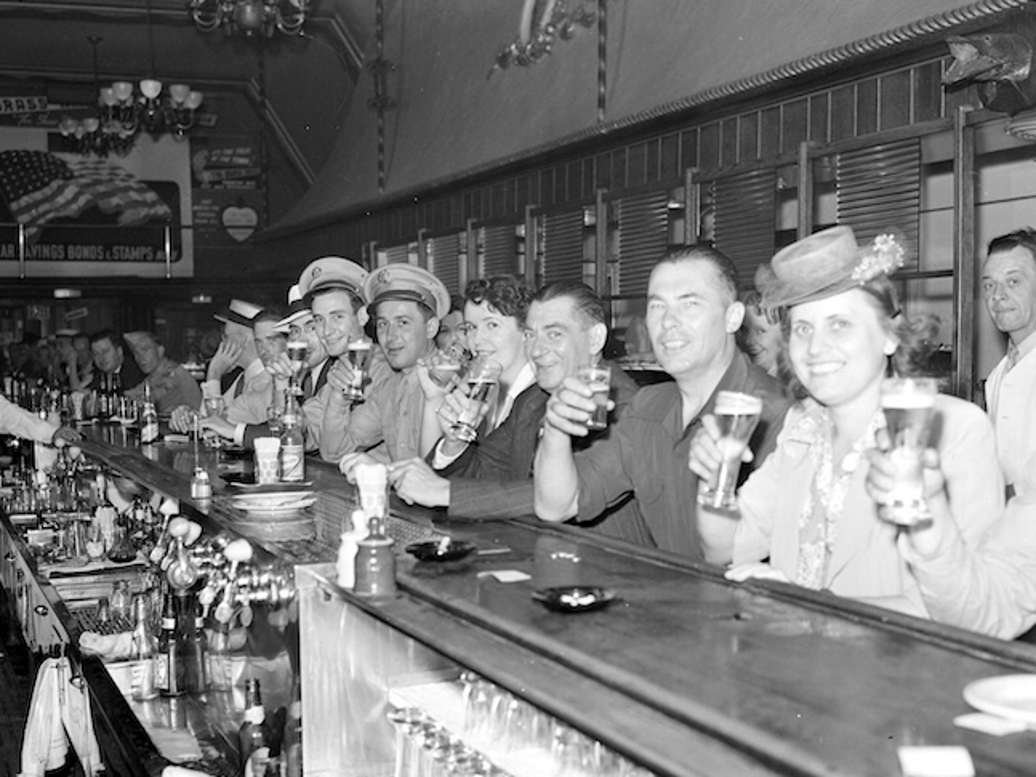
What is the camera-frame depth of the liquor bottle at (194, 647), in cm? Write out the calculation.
Opposite edges: (190, 611), (192, 694)
Actual span parallel to the image plane: about 24.4 cm
Span in the image = sqrt((192 - 190)^2 + (694 - 611)^2) = 83 px
Focal length: about 1260 px
Distance from the camera = focal length * actual span / span in the image = 1260 * 24.4 / 83 = 370.4 cm
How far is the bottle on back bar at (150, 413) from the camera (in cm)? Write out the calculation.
Opposite edges: (147, 381), (147, 444)
Actual span parallel to the image plane: about 29.8 cm
Span in the image = 444 - 381 = 63 px
Distance from the camera = focal length * actual span / span in the image = 1260 * 29.8 / 63 = 596.0 cm
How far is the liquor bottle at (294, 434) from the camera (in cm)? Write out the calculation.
Opposite edges: (292, 388), (292, 482)
Actual span parallel to the image plane: about 30.7 cm
Span in the image = 482 - 388 = 94 px
Distance from the camera = focal length * actual span / span in the image = 1260 * 30.7 / 94 = 411.5 cm
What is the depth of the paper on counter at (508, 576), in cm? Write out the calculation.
Opposite edges: (477, 576), (531, 576)
Actual span parallel to the image plane: about 9.4 cm
Span in the image = 531 - 477 = 54 px
Distance from the camera = focal length * actual span / span in the image = 1260 * 9.4 / 54 = 219.3 cm
